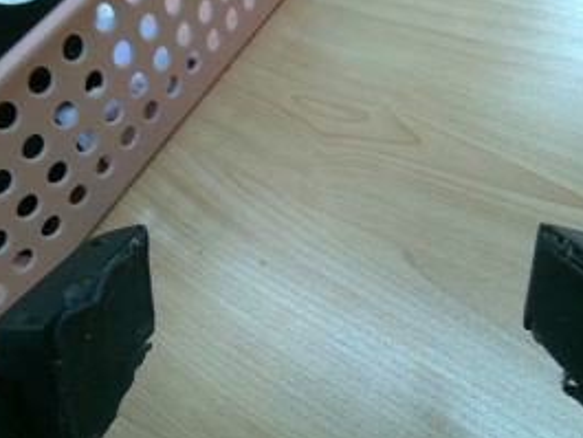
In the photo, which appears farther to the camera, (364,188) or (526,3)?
(526,3)

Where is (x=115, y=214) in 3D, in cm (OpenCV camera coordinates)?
(-7.4, -0.2, 20.2)

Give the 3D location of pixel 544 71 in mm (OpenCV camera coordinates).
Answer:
(114, -66, 212)

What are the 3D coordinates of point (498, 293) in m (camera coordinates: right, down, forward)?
(0.074, 0.027, 0.169)

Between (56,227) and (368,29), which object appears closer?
(56,227)

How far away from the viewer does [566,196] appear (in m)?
0.18

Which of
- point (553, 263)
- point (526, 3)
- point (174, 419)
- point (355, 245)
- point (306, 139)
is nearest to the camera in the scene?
point (553, 263)

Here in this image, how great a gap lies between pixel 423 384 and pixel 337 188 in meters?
0.08

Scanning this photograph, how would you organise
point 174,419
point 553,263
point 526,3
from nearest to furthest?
point 553,263 → point 174,419 → point 526,3

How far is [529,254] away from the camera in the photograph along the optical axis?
0.17 meters

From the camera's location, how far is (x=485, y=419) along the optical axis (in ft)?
0.50

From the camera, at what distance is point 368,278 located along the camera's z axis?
0.582 ft

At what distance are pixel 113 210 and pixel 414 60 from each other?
5.99 inches

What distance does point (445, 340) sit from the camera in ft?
0.54

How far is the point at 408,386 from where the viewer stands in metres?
0.16

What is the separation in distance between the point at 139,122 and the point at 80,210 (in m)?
0.04

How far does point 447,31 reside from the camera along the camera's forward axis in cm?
23.0

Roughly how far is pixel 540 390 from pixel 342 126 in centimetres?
12.7

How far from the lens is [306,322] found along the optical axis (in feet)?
0.56

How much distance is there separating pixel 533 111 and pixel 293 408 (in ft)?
0.51

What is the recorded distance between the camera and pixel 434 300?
0.560 ft

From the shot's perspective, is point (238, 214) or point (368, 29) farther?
point (368, 29)

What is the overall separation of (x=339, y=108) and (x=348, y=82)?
16 millimetres
